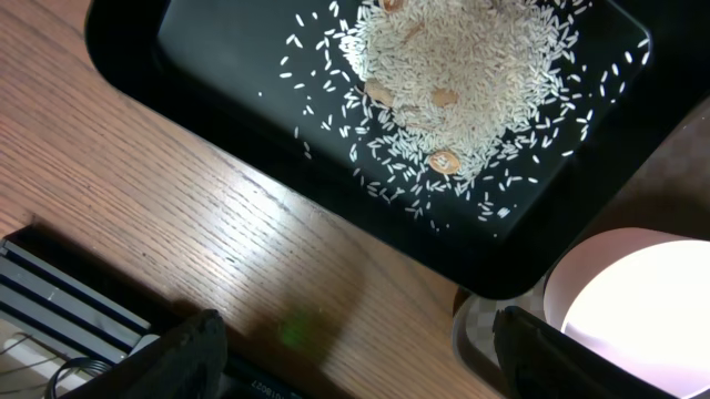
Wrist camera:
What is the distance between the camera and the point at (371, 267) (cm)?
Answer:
25.6 cm
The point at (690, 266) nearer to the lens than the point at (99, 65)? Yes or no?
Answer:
no
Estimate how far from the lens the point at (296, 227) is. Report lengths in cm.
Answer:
24.5 cm
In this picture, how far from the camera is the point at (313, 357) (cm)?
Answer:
28.0 cm
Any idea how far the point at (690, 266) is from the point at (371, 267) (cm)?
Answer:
21.2 cm
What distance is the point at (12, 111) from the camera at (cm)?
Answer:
21.9 cm
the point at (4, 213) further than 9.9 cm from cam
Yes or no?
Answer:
yes
